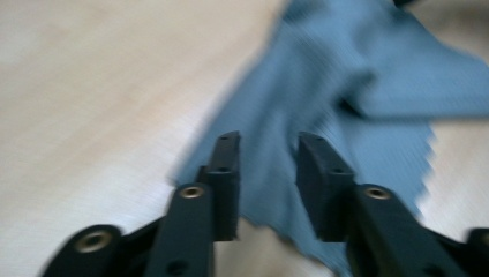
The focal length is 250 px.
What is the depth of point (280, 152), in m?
0.135
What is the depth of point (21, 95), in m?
0.154
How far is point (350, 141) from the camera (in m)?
0.146
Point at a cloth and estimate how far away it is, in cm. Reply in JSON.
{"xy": [353, 54], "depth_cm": 16.5}
